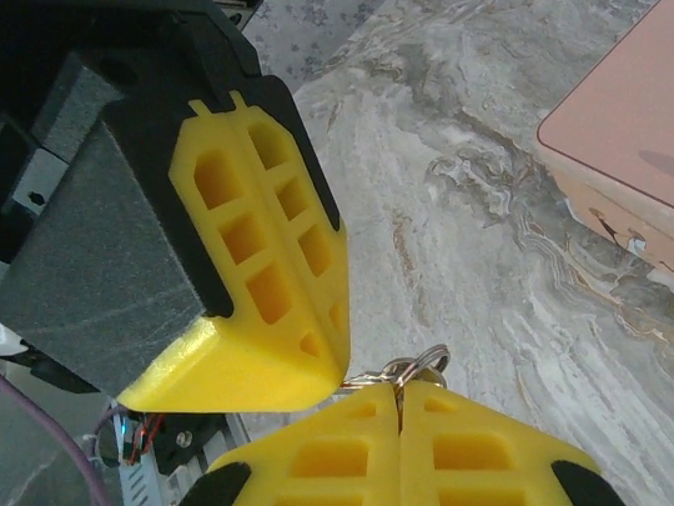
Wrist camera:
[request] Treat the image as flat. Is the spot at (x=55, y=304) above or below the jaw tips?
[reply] above
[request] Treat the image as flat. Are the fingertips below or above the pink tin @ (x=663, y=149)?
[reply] below
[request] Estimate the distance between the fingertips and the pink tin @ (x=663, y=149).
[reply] 216 millimeters
